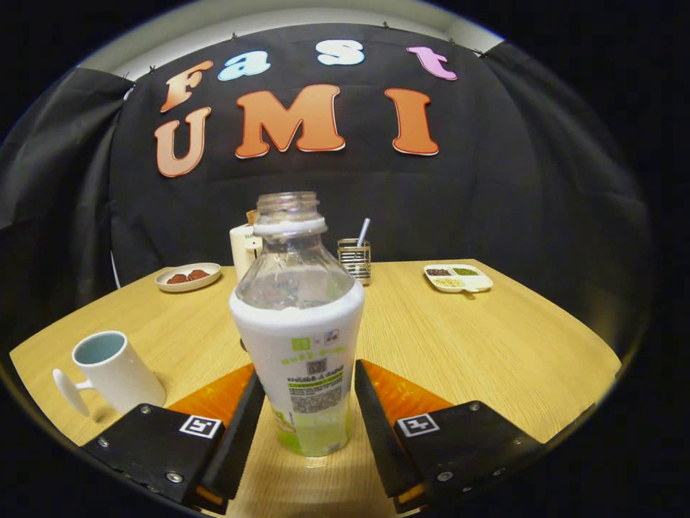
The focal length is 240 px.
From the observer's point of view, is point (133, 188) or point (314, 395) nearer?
point (314, 395)

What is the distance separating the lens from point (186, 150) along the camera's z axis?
624 millimetres

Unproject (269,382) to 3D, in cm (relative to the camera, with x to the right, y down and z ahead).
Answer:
(-3.4, 6.8, 9.5)

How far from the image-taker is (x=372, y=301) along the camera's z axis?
1.342 ft

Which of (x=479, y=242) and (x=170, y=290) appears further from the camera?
(x=479, y=242)

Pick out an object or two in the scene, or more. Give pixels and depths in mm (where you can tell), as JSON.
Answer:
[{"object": "white container", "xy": [243, 247], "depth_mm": 401}, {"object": "white cup", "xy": [115, 370]}, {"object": "orange coaster", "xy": [412, 396], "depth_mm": 96}, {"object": "clear uncapped bottle", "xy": [300, 339]}, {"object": "straw", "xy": [364, 232], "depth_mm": 557}, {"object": "wooden table", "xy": [491, 345], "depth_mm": 250}]

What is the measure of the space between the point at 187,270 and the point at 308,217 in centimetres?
64.4

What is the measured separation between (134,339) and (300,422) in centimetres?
33.9

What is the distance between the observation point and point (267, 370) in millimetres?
91

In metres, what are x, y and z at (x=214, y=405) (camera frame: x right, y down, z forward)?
(-0.058, 0.079, 0.077)

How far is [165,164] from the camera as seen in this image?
25.09 inches

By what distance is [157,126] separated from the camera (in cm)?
59.3

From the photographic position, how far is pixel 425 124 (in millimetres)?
582

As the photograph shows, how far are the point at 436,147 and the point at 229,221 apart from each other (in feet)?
2.294

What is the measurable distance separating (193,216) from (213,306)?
0.507 meters

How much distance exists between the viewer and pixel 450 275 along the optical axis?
19.53 inches

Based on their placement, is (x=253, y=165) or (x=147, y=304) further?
(x=253, y=165)

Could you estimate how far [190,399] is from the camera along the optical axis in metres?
0.076
